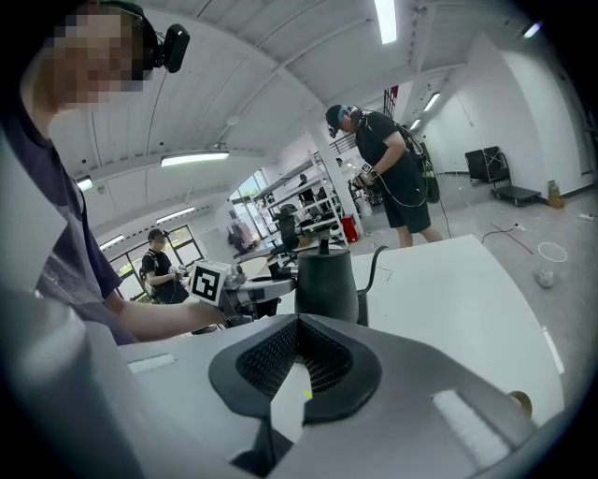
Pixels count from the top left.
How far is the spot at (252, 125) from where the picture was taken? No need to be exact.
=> about 2.10 meters
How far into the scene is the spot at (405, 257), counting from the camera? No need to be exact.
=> about 0.41 meters
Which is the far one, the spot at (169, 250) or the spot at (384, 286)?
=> the spot at (169, 250)
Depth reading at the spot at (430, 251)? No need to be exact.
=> about 0.37 meters
